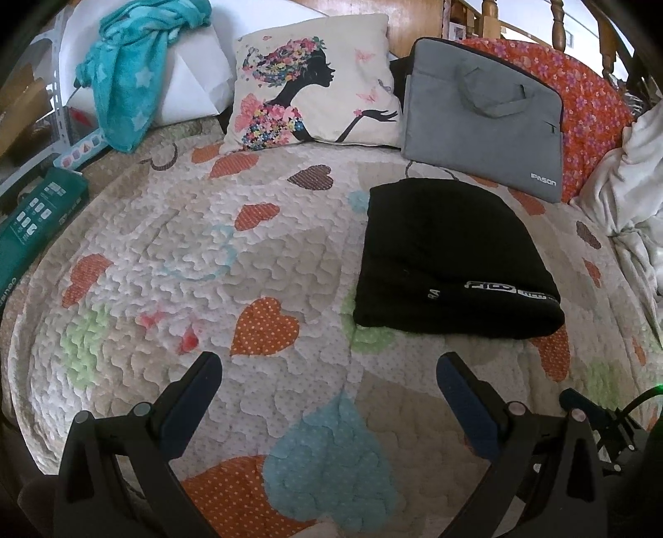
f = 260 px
The estimated depth of the spot at column 360, row 88 from the camera is 381 mm.
In this photo, of the spot at column 321, row 349 and the spot at column 222, row 103, the one closer to the camera is the spot at column 321, row 349.
Of the spot at column 425, row 378 and the spot at column 298, row 238, the shallower in depth is the spot at column 425, row 378.
From the look of it, the spot at column 491, row 211 is 232 mm from the camera.
From the look of it, the spot at column 444, row 140 is 396 mm from the camera.
